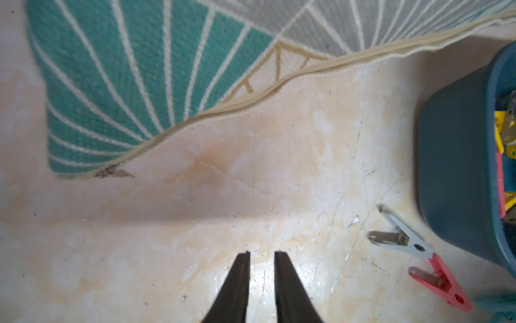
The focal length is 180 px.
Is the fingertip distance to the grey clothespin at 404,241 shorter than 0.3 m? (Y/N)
Y
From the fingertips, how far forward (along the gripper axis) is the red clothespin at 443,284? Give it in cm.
4.0 cm
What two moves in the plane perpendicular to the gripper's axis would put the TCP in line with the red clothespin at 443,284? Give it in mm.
right by 173 mm, down by 87 mm
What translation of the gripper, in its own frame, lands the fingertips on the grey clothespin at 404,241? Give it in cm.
right by 13.4 cm, down by 5.1 cm, forward by 5.5 cm
